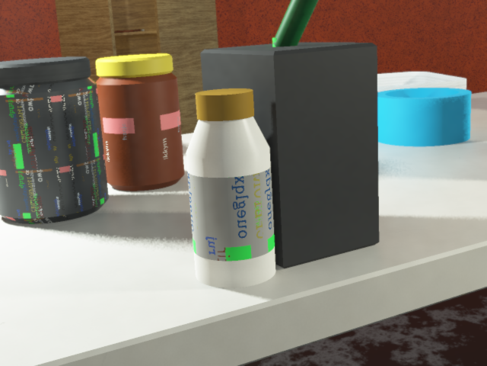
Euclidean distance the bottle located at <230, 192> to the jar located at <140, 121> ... 23.0 cm
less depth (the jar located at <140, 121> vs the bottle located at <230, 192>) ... the bottle
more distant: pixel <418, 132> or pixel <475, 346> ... pixel <475, 346>
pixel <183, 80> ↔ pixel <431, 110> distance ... 192.8 cm
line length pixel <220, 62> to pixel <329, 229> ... 11.7 cm
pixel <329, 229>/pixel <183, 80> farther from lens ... pixel <183, 80>
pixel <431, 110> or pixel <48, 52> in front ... pixel <431, 110>
